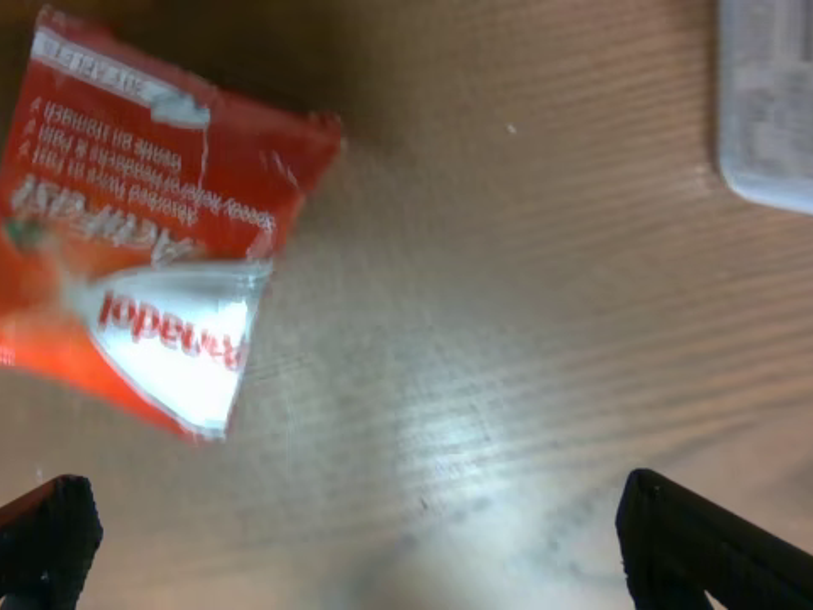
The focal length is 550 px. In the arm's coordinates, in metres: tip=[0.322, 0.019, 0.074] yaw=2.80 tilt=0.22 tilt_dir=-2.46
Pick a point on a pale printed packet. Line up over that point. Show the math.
Pale printed packet: pixel (807, 102)
Spot straight below the gripper: (311, 341)
Gap right in the image ≈ 0.116 m
Gap up in the image ≈ 0.071 m
Image right, in the arm's axes = (cos(yaw), sin(yaw)) = (cos(2.80), sin(2.80)) = (-0.942, 0.335)
Image up, in the arm's axes = (-sin(yaw), cos(yaw)) = (-0.335, -0.942)
Move = gap right · image right + gap up · image up = 0.116 · (-0.942, 0.335) + 0.071 · (-0.335, -0.942) = (-0.133, -0.028) m
New position = tip + move = (0.322, 0.019) + (-0.133, -0.028) = (0.189, -0.009) m
Length of the move = √((-0.133)² + (-0.028)²) = 0.136 m
Lined up to begin with (within 0.02 m)? 0.136 ≥ 0.02, so no
